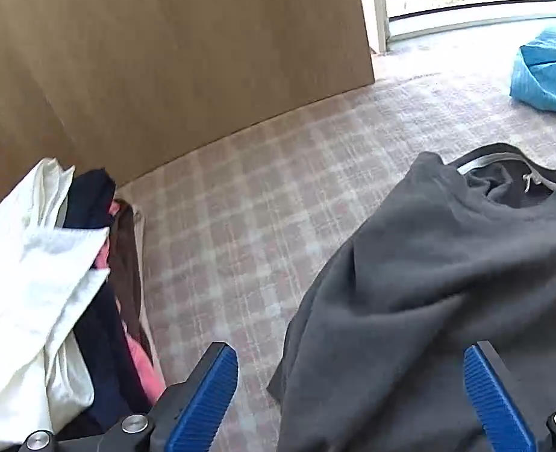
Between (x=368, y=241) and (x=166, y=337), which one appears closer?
(x=368, y=241)

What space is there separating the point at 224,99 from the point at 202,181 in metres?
0.10

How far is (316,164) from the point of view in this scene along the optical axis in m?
0.38

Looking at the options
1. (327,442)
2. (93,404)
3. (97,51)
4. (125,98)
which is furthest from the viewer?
(125,98)

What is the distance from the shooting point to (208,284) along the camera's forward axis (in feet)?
1.09

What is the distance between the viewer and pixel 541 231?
0.20 meters

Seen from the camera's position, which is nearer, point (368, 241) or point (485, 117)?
point (368, 241)

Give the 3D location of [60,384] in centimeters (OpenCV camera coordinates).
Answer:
(-14.0, 9.2, 18.6)

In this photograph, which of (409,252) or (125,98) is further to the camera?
(125,98)

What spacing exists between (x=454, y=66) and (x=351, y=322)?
1.314 ft

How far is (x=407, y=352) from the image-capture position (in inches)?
6.86

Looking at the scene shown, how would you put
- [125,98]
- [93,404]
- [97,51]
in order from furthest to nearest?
[125,98] → [97,51] → [93,404]

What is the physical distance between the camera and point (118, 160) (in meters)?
0.45

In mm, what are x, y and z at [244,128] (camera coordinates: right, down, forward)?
(-45, -120, 452)

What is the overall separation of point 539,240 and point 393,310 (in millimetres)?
103

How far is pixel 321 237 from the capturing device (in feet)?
1.06

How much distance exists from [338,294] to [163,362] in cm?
18.3

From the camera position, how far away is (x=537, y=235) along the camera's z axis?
192mm

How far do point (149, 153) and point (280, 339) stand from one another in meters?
0.30

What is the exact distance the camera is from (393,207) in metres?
0.23

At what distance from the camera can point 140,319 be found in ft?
0.98

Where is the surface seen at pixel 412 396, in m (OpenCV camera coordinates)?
(0.069, 0.091, 0.172)

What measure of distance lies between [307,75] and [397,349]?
345 mm
